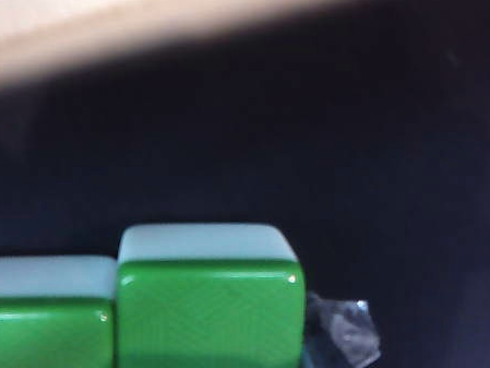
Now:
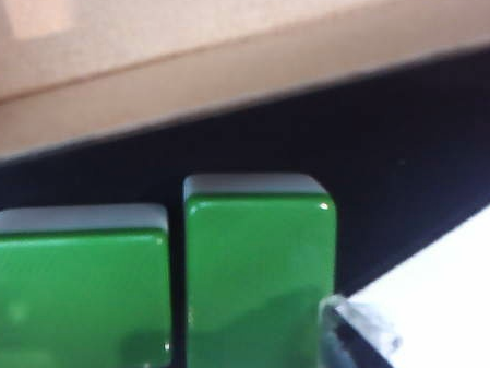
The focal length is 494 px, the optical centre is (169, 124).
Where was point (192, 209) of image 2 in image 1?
moved
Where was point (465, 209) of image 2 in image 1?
out of view
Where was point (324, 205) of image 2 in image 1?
moved
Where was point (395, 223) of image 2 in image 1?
out of view
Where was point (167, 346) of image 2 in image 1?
out of view
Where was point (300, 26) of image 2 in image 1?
hidden
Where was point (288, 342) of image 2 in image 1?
out of view
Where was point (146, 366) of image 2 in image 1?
out of view
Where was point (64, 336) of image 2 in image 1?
out of view
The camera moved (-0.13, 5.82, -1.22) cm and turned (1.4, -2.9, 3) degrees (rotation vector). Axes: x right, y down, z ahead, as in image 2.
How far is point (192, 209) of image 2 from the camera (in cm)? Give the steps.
Match in image 1: it moved, so can't triangulate
Depth ≈ 10.6 cm
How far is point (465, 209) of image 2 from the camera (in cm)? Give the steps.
Match in image 1: out of view, so can't triangulate
Depth ≈ 13.1 cm
